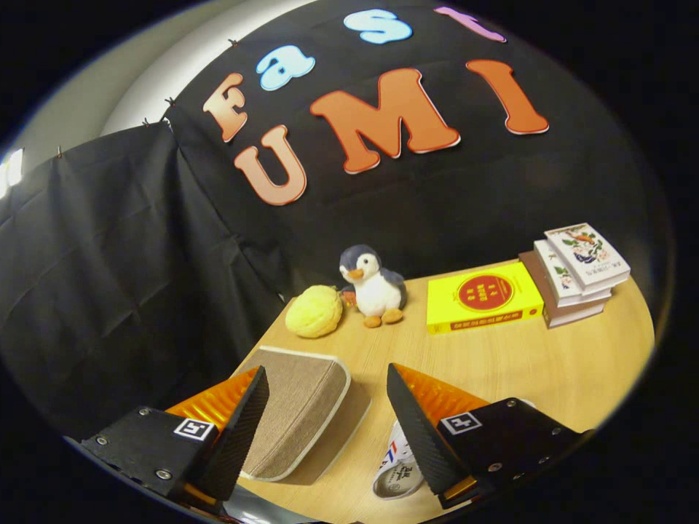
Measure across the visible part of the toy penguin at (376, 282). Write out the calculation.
Real size: about 12.2 cm
Edge pixels: (354, 293), (398, 272)
Size in the image = sqrt((398 - 354)^2 + (293 - 272)^2) = 49 px
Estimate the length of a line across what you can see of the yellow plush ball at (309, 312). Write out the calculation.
Real size: about 15.3 cm
Edge pixels: (285, 312), (342, 312)
Size in the image = 342 - 285 = 57 px
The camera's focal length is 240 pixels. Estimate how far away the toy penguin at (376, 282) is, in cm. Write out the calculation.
Depth = focal length * real size / size in the image = 240 * 12.2 / 49 = 59.8 cm
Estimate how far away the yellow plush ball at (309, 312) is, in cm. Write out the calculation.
Depth = focal length * real size / size in the image = 240 * 15.3 / 57 = 64.4 cm
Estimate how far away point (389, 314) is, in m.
0.549
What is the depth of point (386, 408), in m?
0.349
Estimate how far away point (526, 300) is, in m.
0.351
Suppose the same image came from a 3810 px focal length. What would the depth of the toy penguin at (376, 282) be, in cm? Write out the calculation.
Depth = focal length * real size / size in the image = 3810 * 12.2 / 49 = 948.6 cm
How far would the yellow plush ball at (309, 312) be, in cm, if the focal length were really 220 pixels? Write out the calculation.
Depth = focal length * real size / size in the image = 220 * 15.3 / 57 = 59.1 cm
